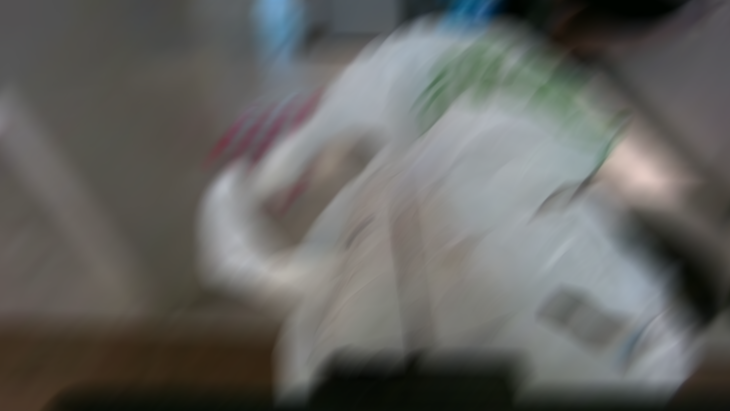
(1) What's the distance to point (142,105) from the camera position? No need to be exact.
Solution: 733 mm
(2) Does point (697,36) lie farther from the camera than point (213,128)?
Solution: yes
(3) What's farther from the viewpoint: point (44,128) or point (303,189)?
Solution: point (303,189)
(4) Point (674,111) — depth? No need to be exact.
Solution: 1313 mm
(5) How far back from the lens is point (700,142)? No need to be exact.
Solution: 1212 mm
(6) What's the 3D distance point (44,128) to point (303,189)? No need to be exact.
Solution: 704 mm
